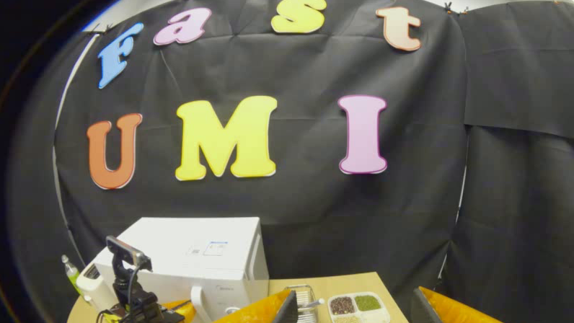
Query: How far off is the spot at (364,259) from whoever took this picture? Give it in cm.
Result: 77.9
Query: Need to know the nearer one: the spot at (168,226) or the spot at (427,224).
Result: spot at (168,226)
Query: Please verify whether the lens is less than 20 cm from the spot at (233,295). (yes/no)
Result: No.
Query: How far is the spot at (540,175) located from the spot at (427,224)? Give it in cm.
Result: 50.8
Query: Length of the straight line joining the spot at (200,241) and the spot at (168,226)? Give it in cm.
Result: 17.5
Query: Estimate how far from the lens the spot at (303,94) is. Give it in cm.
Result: 76.4
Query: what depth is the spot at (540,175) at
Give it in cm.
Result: 37.3
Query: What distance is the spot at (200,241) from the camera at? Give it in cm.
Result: 51.1
